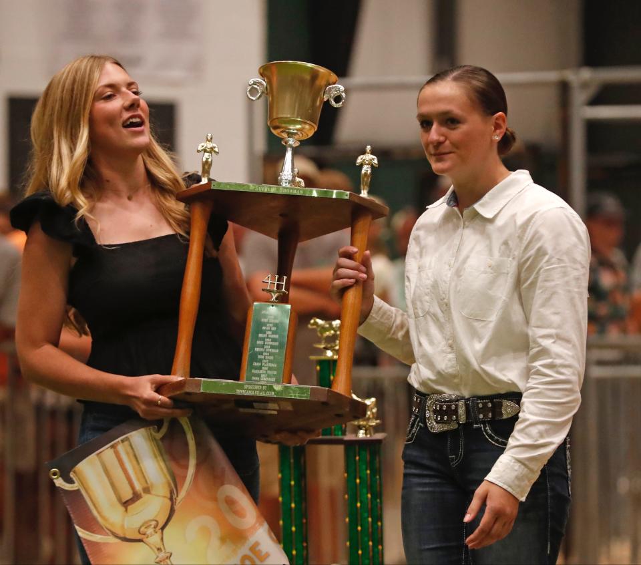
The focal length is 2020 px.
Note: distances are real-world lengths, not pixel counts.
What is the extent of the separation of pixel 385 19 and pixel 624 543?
12.1 meters

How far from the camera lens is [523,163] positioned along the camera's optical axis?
55.4ft

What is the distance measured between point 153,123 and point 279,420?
1.38 meters

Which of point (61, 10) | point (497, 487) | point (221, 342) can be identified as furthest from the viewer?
point (61, 10)

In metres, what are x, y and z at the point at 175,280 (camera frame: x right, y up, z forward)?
(-0.32, 0.00, 4.53)

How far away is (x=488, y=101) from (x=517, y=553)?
0.97 metres

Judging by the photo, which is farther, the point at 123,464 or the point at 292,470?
the point at 292,470

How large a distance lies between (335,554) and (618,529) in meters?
1.28

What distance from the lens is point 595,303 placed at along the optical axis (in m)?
9.52

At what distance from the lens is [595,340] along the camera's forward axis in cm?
852

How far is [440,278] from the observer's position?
4434 mm

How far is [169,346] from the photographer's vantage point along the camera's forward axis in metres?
4.56

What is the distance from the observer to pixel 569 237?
13.5 ft

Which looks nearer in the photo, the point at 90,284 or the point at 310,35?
the point at 90,284

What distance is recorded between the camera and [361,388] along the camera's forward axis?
9367 mm

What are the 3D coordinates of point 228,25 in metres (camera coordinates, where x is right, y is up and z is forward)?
(-0.55, 1.54, 12.12)

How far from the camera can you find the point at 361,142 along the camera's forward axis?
67.6ft

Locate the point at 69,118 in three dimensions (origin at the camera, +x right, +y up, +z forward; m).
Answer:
(-0.58, 0.38, 4.66)

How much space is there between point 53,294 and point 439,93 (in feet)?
3.16

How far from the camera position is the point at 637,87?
19.7m

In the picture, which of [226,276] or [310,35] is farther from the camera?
[310,35]

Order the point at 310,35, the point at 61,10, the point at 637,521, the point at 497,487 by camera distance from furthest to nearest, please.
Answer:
the point at 310,35 → the point at 61,10 → the point at 637,521 → the point at 497,487

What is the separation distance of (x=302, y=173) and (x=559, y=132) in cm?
115
